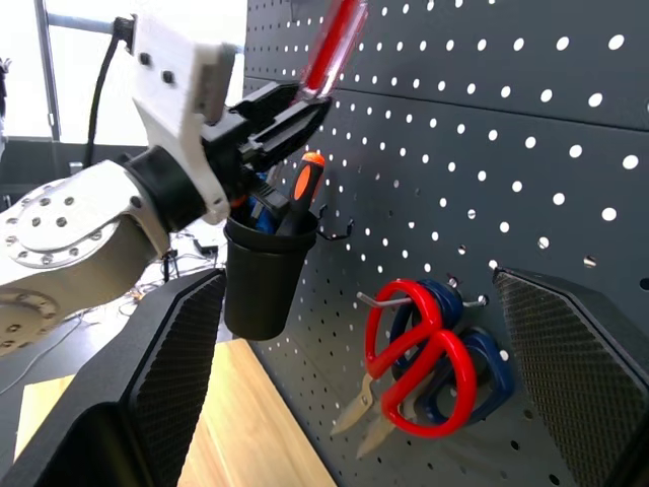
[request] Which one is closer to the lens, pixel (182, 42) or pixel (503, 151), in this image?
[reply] Pixel (182, 42).
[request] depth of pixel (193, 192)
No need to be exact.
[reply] 21 centimetres.
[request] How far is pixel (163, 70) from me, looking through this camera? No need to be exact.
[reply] 17 centimetres.
